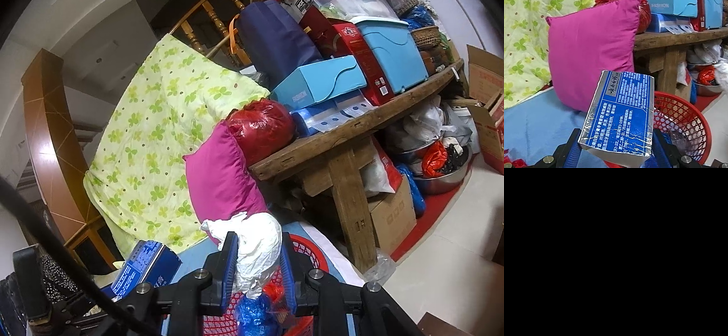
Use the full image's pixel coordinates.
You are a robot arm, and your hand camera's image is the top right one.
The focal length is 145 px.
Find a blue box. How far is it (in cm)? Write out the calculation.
Position in the image: (620, 116)
Endpoints: (589, 107), (653, 126)
Size in the image = √((653 - 589)² + (126 - 107)²) = 67 px
Physical size ≈ 5.6 cm
Distance = focal length × physical size / size in the image = 145 × 5.6 / 67 = 12.1 cm
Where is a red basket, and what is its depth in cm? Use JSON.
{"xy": [691, 118], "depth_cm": 31.2}
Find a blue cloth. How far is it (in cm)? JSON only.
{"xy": [521, 133], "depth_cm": 47.5}
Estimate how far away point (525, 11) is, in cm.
75.0
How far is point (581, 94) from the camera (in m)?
0.443
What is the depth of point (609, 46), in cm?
34.8
